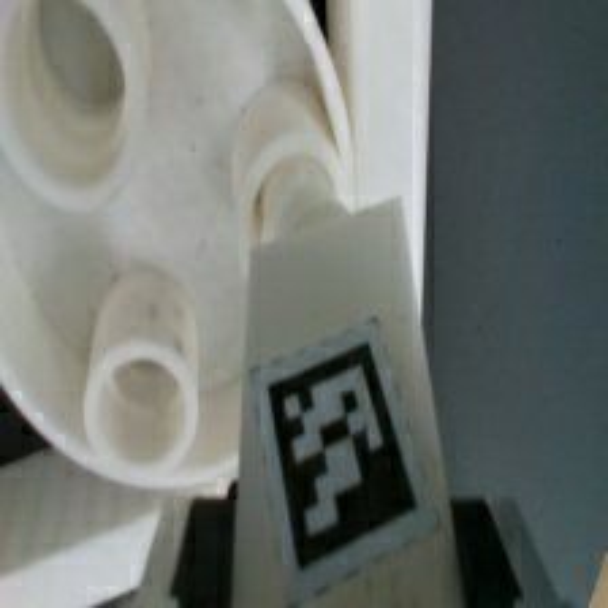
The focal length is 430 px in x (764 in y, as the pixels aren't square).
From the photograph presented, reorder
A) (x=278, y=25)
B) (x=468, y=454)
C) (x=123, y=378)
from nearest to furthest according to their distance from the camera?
(x=278, y=25) → (x=123, y=378) → (x=468, y=454)

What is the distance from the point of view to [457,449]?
21.7cm

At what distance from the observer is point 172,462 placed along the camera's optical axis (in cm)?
14.0

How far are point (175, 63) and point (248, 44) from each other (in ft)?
0.067

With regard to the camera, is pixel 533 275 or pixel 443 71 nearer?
pixel 443 71

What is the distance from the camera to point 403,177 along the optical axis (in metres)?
0.123

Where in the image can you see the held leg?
(332, 408)

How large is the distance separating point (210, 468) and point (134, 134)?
0.224 feet

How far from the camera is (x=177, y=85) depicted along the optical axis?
0.121 metres

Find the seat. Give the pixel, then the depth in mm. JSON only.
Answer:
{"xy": [109, 164], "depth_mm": 106}

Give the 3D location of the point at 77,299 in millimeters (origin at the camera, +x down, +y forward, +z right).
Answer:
(0, 135, -73)

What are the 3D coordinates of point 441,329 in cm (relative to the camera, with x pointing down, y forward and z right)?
(0.7, 18.7, 5.8)

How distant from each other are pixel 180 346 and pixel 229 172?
0.033 m

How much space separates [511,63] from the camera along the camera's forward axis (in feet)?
0.492

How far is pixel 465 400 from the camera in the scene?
0.206m

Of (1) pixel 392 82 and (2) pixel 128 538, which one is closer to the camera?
(1) pixel 392 82

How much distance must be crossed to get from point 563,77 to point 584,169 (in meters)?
0.029

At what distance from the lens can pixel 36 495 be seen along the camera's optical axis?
0.516 feet

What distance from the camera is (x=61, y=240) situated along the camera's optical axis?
0.421 ft
